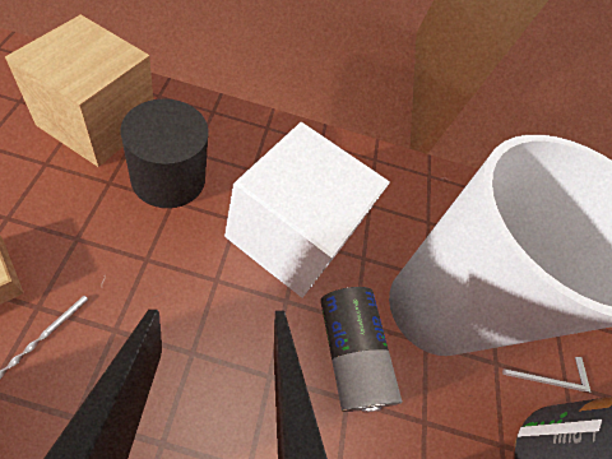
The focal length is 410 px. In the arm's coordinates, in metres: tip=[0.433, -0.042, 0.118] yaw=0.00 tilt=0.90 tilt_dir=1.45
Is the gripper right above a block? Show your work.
Block: pixel (300, 207)
Spot straight below the gripper: (204, 387)
Offset right in the image ≈ 0.034 m
Offset up in the image ≈ 0.066 m
Image right, in the arm's axes = (cos(yaw), sin(yaw)) = (cos(0.00), sin(0.00)) = (1.000, 0.000)
Image up, in the arm's axes = (-sin(yaw), cos(yaw)) = (0.000, 1.000)
Move = offset right × image right + offset up × image up = 0.034 × (1.000, 0.000) + 0.066 × (0.000, 1.000) = (0.034, 0.066) m
Goal = tip + move = (0.433, -0.042) + (0.034, 0.066) = (0.467, 0.024) m
Distance to move = √(0.034² + 0.066²) = 0.074 m
Lined up (within 0.02 m)? 0.074 ≥ 0.02, so no
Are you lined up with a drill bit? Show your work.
Drill bit: pixel (41, 337)
Spot straight below the gripper: (204, 387)
Offset right in the image ≈ -0.072 m
Offset up in the image ≈ 0.018 m
Image right, in the arm's axes = (cos(yaw), sin(yaw)) = (cos(0.00), sin(0.00)) = (1.000, 0.000)
Image up, in the arm's axes = (-sin(yaw), cos(yaw)) = (0.000, 1.000)
Move = offset right × image right + offset up × image up = -0.072 × (1.000, 0.000) + 0.018 × (0.000, 1.000) = (-0.072, 0.018) m
Goal = tip + move = (0.433, -0.042) + (-0.072, 0.018) = (0.361, -0.024) m
Distance to move = √((-0.072)² + 0.018²) = 0.074 m
Lined up (within 0.02 m)? 0.074 ≥ 0.02, so no
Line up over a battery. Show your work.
Battery: pixel (358, 351)
Spot straight below the gripper: (204, 387)
Offset right in the image ≈ 0.065 m
Offset up in the image ≈ 0.013 m
Image right, in the arm's axes = (cos(yaw), sin(yaw)) = (cos(0.00), sin(0.00)) = (1.000, 0.000)
Image up, in the arm's axes = (-sin(yaw), cos(yaw)) = (0.000, 1.000)
Move = offset right × image right + offset up × image up = 0.065 × (1.000, 0.000) + 0.013 × (0.000, 1.000) = (0.065, 0.013) m
Goal = tip + move = (0.433, -0.042) + (0.065, 0.013) = (0.498, -0.029) m
Distance to move = √(0.065² + 0.013²) = 0.066 m
Lined up before moving (within 0.02 m)? 0.066 ≥ 0.02, so no
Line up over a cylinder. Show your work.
Cylinder: pixel (166, 152)
Spot straight below the gripper: (204, 387)
Offset right in the image ≈ -0.027 m
Offset up in the image ≈ 0.098 m
Image right, in the arm's axes = (cos(yaw), sin(yaw)) = (cos(0.00), sin(0.00)) = (1.000, 0.000)
Image up, in the arm's axes = (-sin(yaw), cos(yaw)) = (0.000, 1.000)
Move = offset right × image right + offset up × image up = -0.027 × (1.000, 0.000) + 0.098 × (0.000, 1.000) = (-0.027, 0.098) m
Goal = tip + move = (0.433, -0.042) + (-0.027, 0.098) = (0.406, 0.056) m
Distance to move = √((-0.027)² + 0.098²) = 0.102 m
Lined up before moving (within 0.02 m)? 0.102 ≥ 0.02, so no
